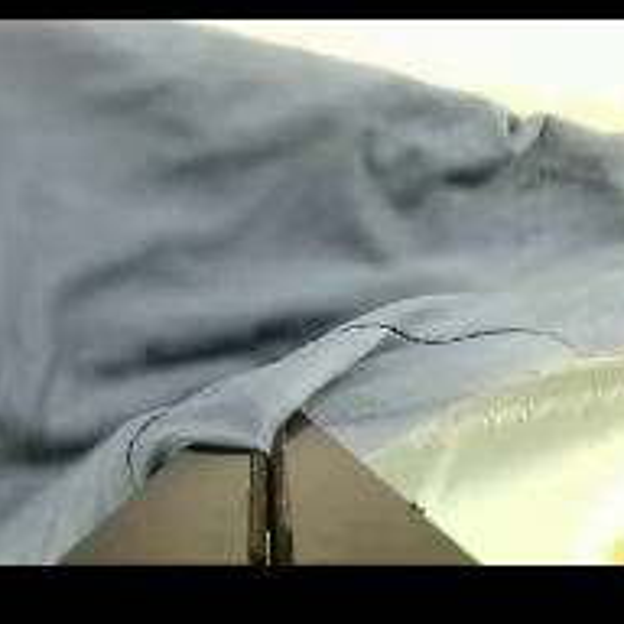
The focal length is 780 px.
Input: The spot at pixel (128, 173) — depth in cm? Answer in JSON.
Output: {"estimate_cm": 29.3}
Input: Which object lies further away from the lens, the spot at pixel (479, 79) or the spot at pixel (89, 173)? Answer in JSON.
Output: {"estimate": "spot at pixel (479, 79)"}
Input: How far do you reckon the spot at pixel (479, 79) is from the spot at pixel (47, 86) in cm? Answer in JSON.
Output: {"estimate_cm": 23.2}
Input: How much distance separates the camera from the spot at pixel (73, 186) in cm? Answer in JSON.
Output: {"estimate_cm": 28.1}
